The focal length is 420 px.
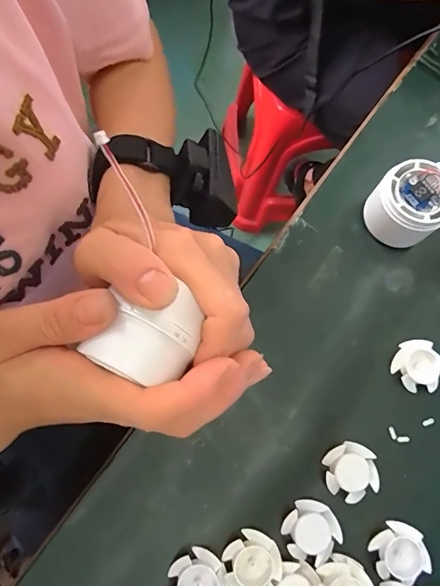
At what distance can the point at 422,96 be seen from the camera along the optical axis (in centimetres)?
40.7

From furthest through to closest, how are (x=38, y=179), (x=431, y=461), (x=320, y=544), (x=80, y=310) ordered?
(x=431, y=461)
(x=320, y=544)
(x=38, y=179)
(x=80, y=310)

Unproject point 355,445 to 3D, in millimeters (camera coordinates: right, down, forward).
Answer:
(105, 118, 327)

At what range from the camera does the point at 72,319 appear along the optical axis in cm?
18.1

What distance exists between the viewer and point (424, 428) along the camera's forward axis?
1.117ft

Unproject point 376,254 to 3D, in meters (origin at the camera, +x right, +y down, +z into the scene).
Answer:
(0.136, -0.034, 0.367)

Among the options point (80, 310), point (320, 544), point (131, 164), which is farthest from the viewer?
point (320, 544)

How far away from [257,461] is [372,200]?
9.20 inches

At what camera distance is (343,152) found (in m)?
0.387

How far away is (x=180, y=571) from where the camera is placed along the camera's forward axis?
29.5 cm

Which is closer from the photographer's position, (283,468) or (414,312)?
(283,468)

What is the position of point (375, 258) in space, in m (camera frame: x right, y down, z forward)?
(0.135, -0.030, 0.366)

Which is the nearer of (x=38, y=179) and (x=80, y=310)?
(x=80, y=310)

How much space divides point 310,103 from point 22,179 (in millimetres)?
536

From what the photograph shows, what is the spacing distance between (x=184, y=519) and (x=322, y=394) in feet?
0.459

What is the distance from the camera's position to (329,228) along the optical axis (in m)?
0.370

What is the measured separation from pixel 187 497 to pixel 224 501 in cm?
2.7

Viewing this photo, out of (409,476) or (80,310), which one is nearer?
(80,310)

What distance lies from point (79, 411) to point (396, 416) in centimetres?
26.0

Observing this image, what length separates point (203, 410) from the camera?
18.6cm

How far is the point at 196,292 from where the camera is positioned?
0.188 metres

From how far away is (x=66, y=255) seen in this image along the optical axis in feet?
0.936

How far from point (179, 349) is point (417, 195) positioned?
246mm
